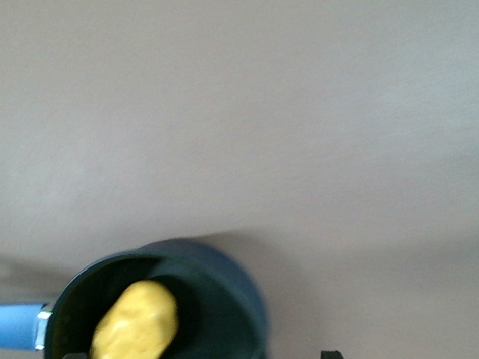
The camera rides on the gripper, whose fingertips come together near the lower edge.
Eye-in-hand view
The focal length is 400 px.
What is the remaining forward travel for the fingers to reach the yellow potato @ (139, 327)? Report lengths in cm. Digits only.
11.8

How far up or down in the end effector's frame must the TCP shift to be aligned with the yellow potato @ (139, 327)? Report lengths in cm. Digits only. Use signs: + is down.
3.6

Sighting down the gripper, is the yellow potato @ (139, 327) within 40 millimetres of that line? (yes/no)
No

